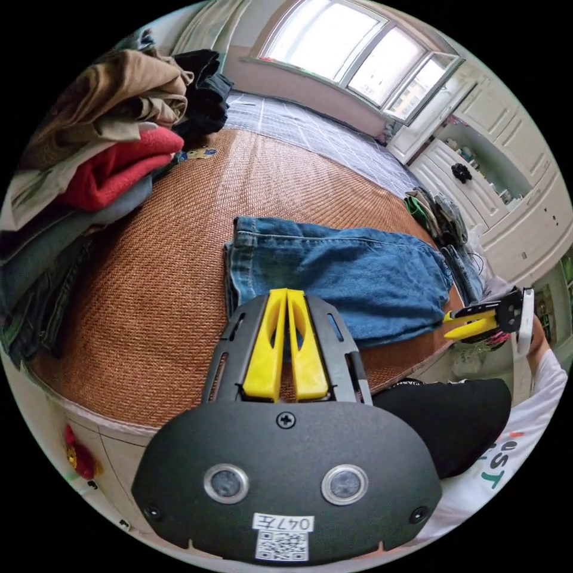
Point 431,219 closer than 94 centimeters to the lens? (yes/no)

no

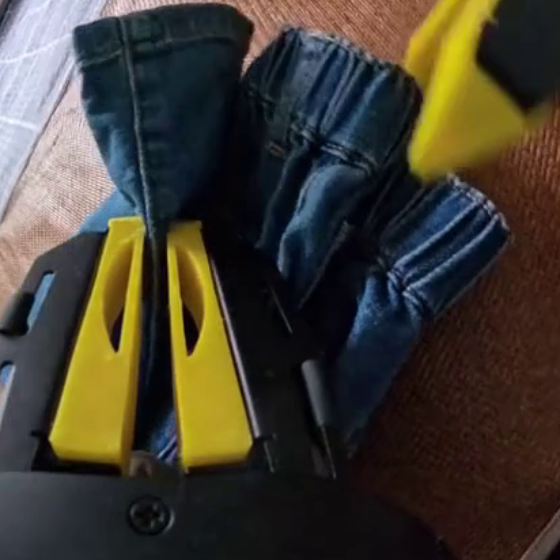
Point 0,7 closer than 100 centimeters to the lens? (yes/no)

no

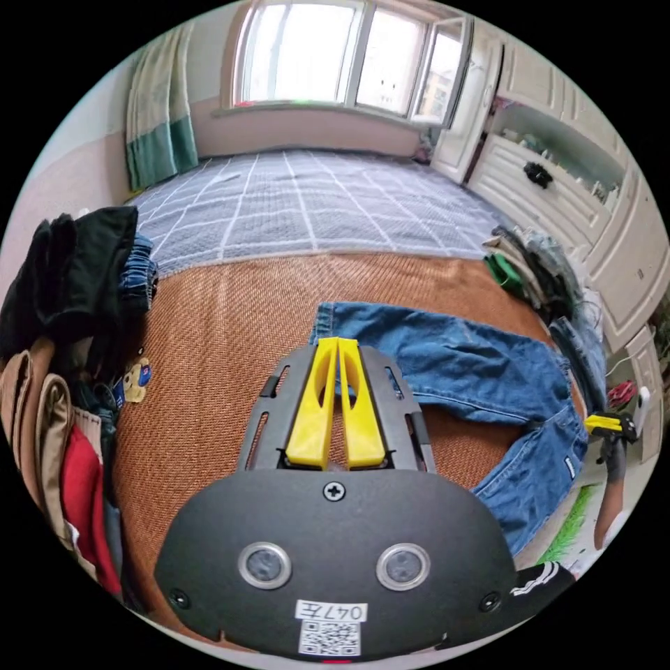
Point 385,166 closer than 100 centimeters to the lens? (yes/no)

no

